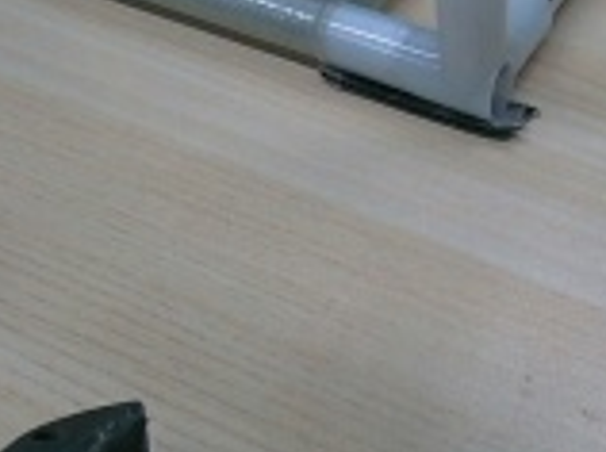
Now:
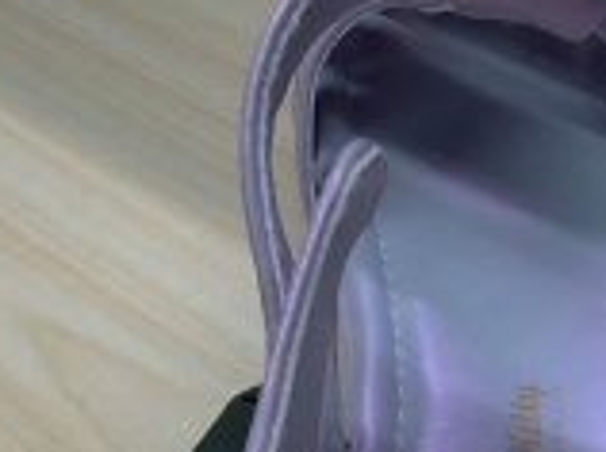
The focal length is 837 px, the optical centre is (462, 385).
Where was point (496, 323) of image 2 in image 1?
out of view
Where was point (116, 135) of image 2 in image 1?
out of view
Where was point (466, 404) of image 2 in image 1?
out of view
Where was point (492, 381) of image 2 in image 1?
out of view
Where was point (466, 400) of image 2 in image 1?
out of view
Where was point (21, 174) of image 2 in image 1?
out of view
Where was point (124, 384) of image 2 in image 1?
out of view
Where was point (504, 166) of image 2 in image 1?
out of view
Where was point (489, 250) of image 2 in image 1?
out of view
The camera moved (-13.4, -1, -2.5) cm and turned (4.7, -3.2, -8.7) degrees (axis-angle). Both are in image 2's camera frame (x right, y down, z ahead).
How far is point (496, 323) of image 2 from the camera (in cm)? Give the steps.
Same point in image 1: out of view, so can't triangulate
Depth by eye ≈ 13.0 cm
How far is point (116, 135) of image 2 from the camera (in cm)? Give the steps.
Same point in image 1: out of view, so can't triangulate
Depth by eye ≈ 19.5 cm
